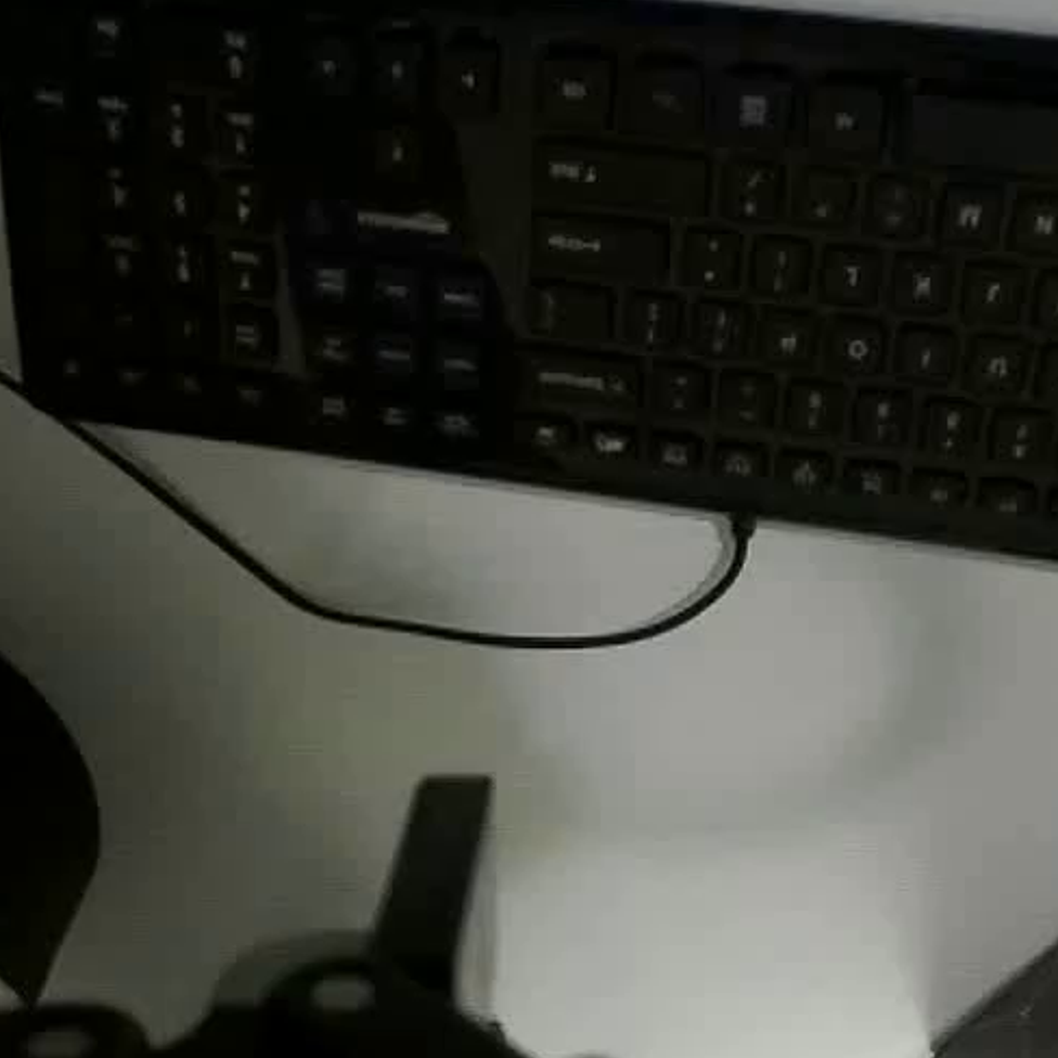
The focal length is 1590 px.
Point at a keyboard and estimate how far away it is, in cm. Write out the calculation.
Position in the image: (818, 291)
Edge pixels: (799, 521), (857, 19)
Size in pixels = √((857 - 799)² + (521 - 19)²) = 505 px
Physical size ≈ 13.6 cm
Distance from the camera = focal length × physical size / size in pixels = 1590 × 13.6 / 505 = 42.8 cm
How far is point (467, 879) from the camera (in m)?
0.137
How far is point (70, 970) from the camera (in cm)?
66.4
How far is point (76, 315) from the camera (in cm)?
49.1
